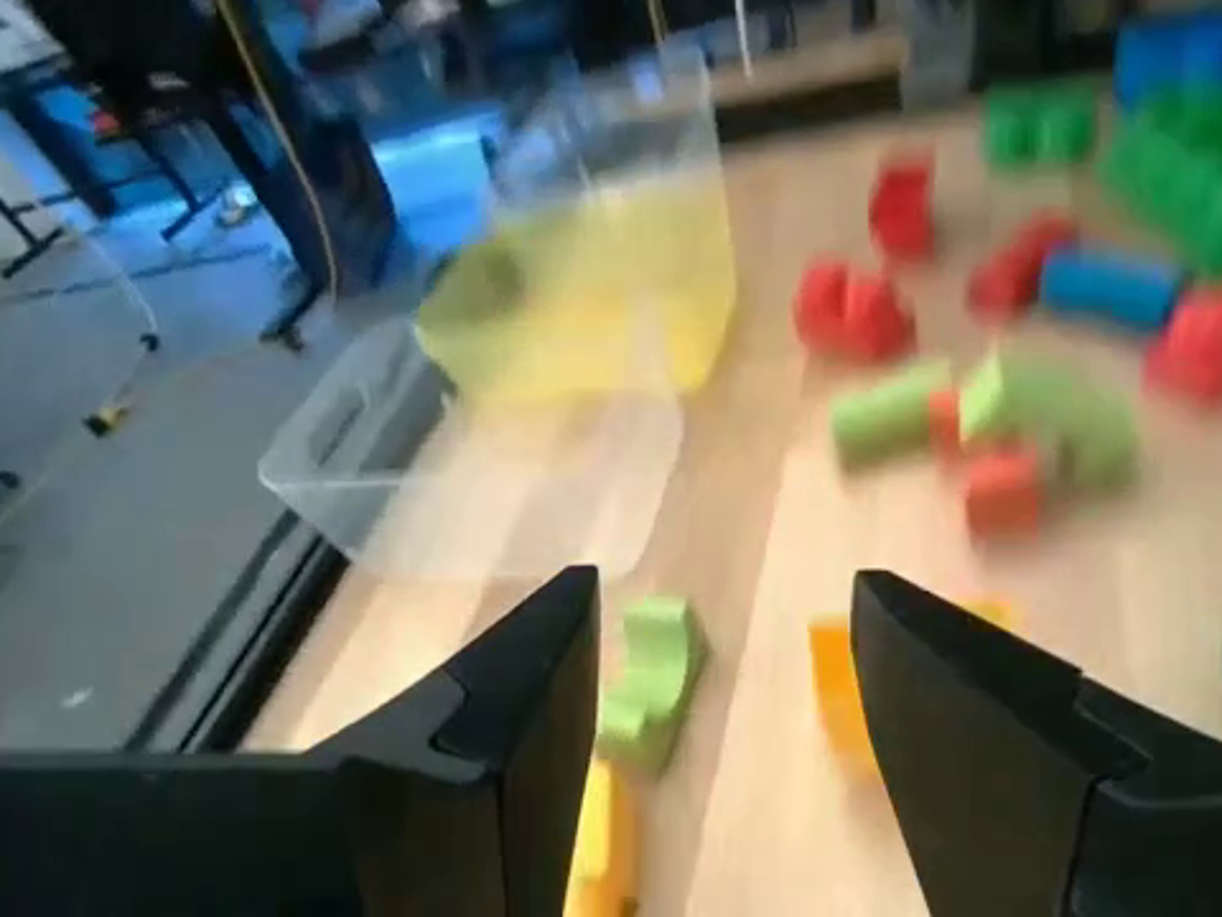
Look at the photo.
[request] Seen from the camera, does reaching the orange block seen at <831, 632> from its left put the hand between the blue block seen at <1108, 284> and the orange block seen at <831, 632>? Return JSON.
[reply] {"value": "no"}
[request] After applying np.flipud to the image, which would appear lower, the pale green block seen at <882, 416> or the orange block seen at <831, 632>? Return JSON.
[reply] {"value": "the pale green block"}
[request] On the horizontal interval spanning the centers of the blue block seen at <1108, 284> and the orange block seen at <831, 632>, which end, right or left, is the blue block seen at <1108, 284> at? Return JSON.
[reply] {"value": "right"}
